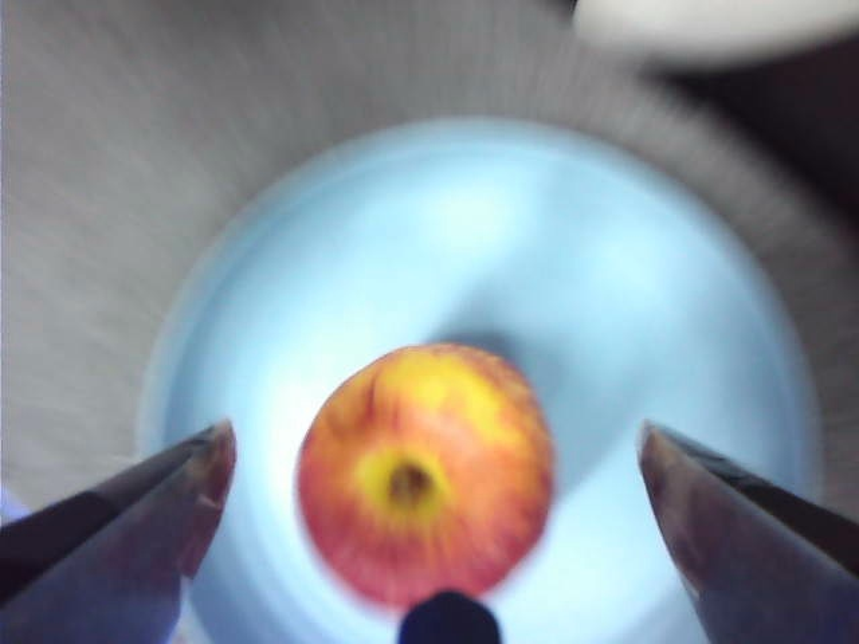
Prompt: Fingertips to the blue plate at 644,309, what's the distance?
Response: 10.0 centimetres

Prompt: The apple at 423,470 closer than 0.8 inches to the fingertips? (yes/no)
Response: yes

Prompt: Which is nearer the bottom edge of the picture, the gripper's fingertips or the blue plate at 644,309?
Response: the gripper's fingertips

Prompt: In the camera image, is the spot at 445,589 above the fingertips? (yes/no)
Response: no

